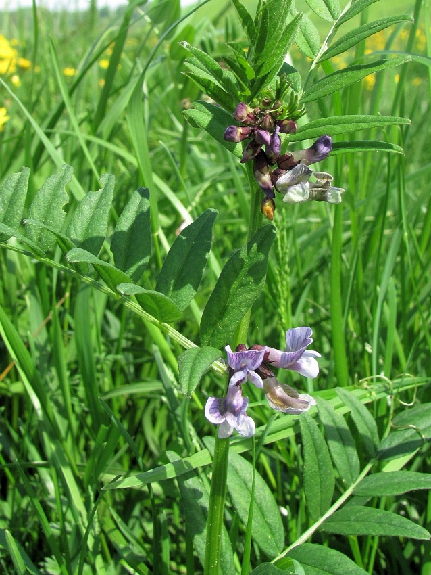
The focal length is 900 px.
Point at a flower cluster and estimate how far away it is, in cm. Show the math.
Location: (277, 163)
Edge pixels: (238, 103), (330, 202)
Span in the image = √((330 - 238)² + (202 - 103)²) = 135 px
Real span ≈ 3.2 cm
Depth = focal length · real span / span in the image = 900 · 3.2 / 135 = 21.3 cm
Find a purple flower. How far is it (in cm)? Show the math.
Location: (296, 353)
Edge pixels: (267, 348), (319, 356)
Span in the image = √((319 - 267)² + (356 - 348)²) = 53 px
Real span ≈ 1.3 cm
Depth = focal length · real span / span in the image = 900 · 1.3 / 53 = 22.1 cm
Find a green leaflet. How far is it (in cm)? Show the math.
Location: (236, 288)
Edge pixels: (207, 343), (270, 224)
Span in the image = √((270 - 207)² + (343 - 224)²) = 135 px
Real span ≈ 3.3 cm
Depth = focal length · real span / span in the image = 900 · 3.3 / 135 = 22.0 cm
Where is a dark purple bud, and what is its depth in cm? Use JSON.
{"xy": [273, 147], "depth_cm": 21.4}
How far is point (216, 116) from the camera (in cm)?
23.1
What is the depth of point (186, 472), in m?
0.264
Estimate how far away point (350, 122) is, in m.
0.224
